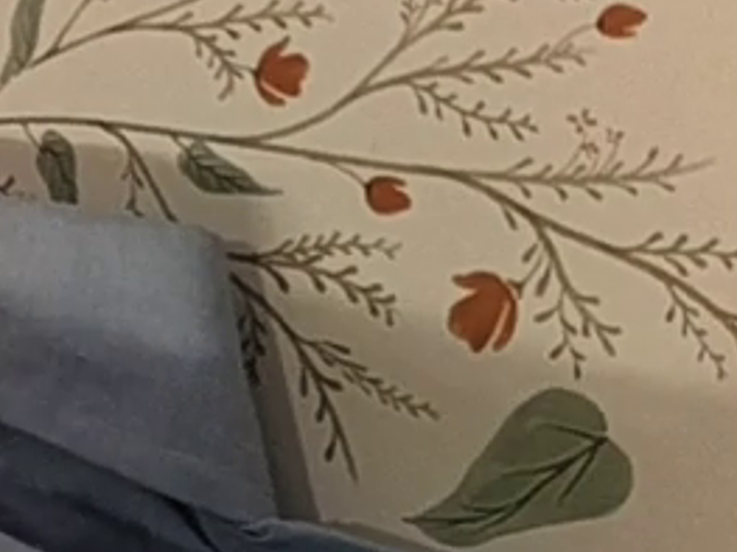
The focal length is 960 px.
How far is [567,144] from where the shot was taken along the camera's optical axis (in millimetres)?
135

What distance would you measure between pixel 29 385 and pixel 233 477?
48 millimetres

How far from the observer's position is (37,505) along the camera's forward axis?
16.5 cm

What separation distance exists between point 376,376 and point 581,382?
32 millimetres

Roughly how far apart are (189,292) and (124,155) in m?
0.036

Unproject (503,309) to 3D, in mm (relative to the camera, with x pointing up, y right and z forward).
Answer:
(-5, 19, 137)

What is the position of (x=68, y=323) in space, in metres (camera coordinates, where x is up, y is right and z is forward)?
(-0.008, -0.054, 0.166)

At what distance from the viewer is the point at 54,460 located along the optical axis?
0.164 m

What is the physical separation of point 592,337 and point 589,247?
0.013 metres

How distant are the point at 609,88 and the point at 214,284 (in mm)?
71

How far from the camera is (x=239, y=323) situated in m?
0.159

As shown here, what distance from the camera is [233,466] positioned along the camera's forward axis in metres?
0.149

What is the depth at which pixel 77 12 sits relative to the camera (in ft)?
0.620

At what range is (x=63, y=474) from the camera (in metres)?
0.163

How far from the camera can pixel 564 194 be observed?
0.134 metres

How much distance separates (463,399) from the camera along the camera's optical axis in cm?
13.8

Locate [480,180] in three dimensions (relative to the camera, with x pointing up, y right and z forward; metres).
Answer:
(0.014, 0.017, 0.141)

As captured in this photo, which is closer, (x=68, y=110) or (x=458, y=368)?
(x=458, y=368)

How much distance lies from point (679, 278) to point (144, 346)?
8.7 cm
